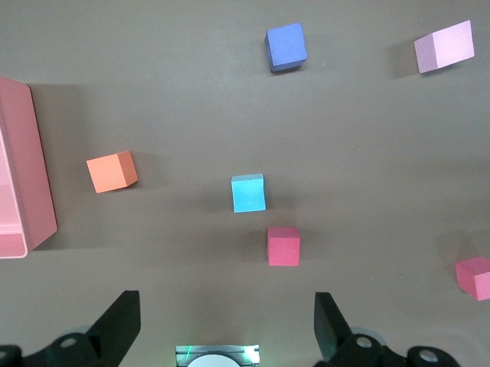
[request] Would you say the claw sits to the right of the blue block at (247,186)?
(a) Yes
(b) No
[reply] (b)
[request] Straight-line check: does the pink-red cube at (283,238) lie within 7 inches of the fingertips?
(a) Yes
(b) No
[reply] (b)
[request] In the camera frame, which vertical direction should the end effector take to avoid the blue block at (247,186): down or up?
(a) down
(b) up
[reply] (a)
